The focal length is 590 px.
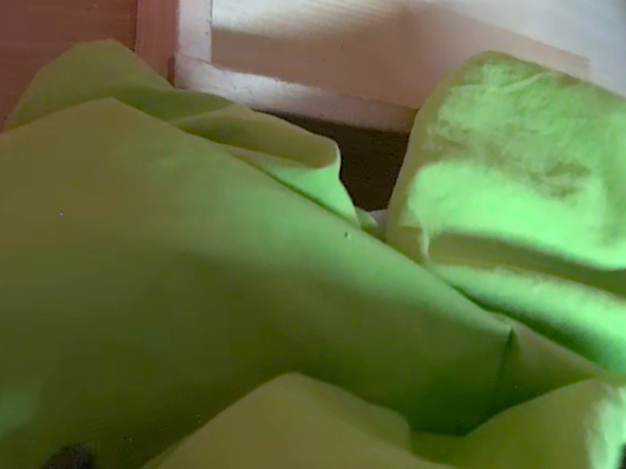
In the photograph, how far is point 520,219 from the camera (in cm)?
24.1

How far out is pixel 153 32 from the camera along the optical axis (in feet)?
0.832

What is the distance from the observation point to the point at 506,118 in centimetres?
26.6

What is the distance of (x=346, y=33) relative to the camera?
0.338 metres

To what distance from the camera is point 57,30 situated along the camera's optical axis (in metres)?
0.256

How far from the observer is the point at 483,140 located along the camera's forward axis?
252 millimetres

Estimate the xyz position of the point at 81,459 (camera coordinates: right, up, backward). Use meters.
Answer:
(-0.035, -0.031, -0.100)

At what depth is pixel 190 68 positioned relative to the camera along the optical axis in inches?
9.10

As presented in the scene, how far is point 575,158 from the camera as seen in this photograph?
269mm

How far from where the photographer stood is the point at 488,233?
0.233 metres

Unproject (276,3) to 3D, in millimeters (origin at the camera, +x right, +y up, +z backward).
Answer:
(-19, 120, -314)

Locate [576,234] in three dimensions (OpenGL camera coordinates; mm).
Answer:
(114, 1, -252)
